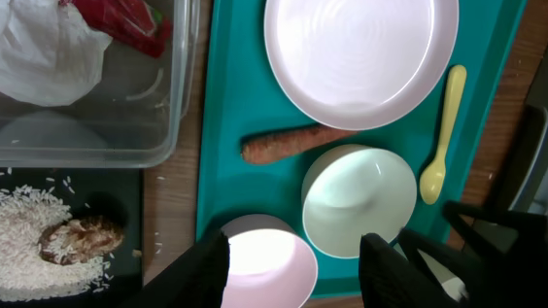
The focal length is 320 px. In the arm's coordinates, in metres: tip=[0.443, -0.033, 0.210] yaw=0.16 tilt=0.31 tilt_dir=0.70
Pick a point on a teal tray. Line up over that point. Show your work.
Teal tray: at (250, 109)
Where the gripper would land: (233, 104)
Offset right in the image ≈ 0.015 m
Offset up in the image ≈ -0.006 m
Image right, in the arm's axes = (cos(yaw), sin(yaw)) = (cos(0.16), sin(0.16)) = (0.987, 0.159)
Image up, in the arm's axes = (-sin(yaw), cos(yaw)) = (-0.159, 0.987)
Move = offset right × image right + offset up × image up = 0.015 × (0.987, 0.159) + (-0.006) × (-0.159, 0.987) = (0.016, -0.004) m
New position = tip + move = (0.443, -0.033) + (0.016, -0.004) = (0.459, -0.037) m
Distance to move = √(0.016² + (-0.004)²) = 0.016 m
Already lined up (within 0.02 m)? 0.016 < 0.02, so yes
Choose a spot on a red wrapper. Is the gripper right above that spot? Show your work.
Red wrapper: at (116, 12)
Where the gripper would land: (233, 104)
Offset right in the image ≈ -0.082 m
Offset up in the image ≈ 0.076 m
Image right, in the arm's axes = (cos(yaw), sin(yaw)) = (cos(0.16), sin(0.16)) = (0.987, 0.159)
Image up, in the arm's axes = (-sin(yaw), cos(yaw)) = (-0.159, 0.987)
Move = offset right × image right + offset up × image up = -0.082 × (0.987, 0.159) + 0.076 × (-0.159, 0.987) = (-0.093, 0.062) m
New position = tip + move = (0.443, -0.033) + (-0.093, 0.062) = (0.350, 0.029) m
Distance to move = √((-0.093)² + 0.062²) = 0.112 m
Lined up (within 0.02 m)? 0.112 ≥ 0.02, so no
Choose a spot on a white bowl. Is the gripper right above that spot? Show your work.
White bowl: at (359, 187)
Where the gripper would land: (233, 104)
Offset right in the image ≈ 0.129 m
Offset up in the image ≈ -0.094 m
Image right, in the arm's axes = (cos(yaw), sin(yaw)) = (cos(0.16), sin(0.16)) = (0.987, 0.159)
Image up, in the arm's axes = (-sin(yaw), cos(yaw)) = (-0.159, 0.987)
Move = offset right × image right + offset up × image up = 0.129 × (0.987, 0.159) + (-0.094) × (-0.159, 0.987) = (0.142, -0.072) m
New position = tip + move = (0.443, -0.033) + (0.142, -0.072) = (0.585, -0.105) m
Distance to move = √(0.142² + (-0.072)²) = 0.159 m
Lined up (within 0.02 m)? 0.159 ≥ 0.02, so no
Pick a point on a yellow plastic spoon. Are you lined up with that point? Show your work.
Yellow plastic spoon: at (431, 180)
Where the gripper would land: (233, 104)
Offset right in the image ≈ 0.219 m
Offset up in the image ≈ -0.096 m
Image right, in the arm's axes = (cos(yaw), sin(yaw)) = (cos(0.16), sin(0.16)) = (0.987, 0.159)
Image up, in the arm's axes = (-sin(yaw), cos(yaw)) = (-0.159, 0.987)
Move = offset right × image right + offset up × image up = 0.219 × (0.987, 0.159) + (-0.096) × (-0.159, 0.987) = (0.231, -0.060) m
New position = tip + move = (0.443, -0.033) + (0.231, -0.060) = (0.674, -0.093) m
Distance to move = √(0.231² + (-0.060)²) = 0.239 m
Lined up (within 0.02 m)? 0.239 ≥ 0.02, so no
